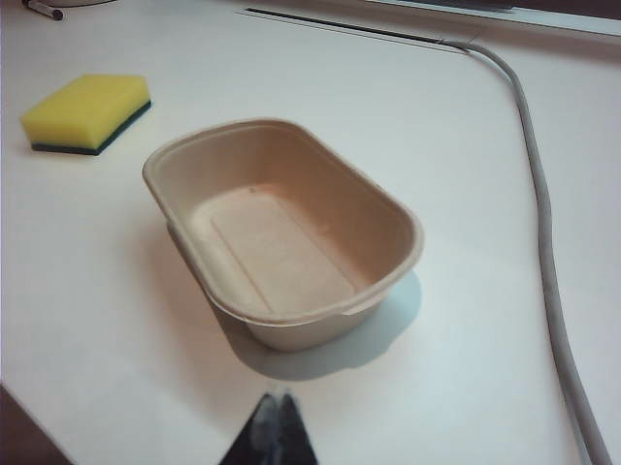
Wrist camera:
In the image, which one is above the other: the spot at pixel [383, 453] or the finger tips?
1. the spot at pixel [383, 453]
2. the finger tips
2. the finger tips
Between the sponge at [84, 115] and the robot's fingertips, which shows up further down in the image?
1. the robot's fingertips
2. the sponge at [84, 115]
1. the robot's fingertips
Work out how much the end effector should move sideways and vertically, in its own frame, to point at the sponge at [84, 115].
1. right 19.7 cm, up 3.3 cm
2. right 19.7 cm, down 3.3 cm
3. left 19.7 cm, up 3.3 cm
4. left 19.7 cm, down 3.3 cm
4. left 19.7 cm, down 3.3 cm
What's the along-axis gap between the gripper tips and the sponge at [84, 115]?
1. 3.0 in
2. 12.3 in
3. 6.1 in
2. 12.3 in
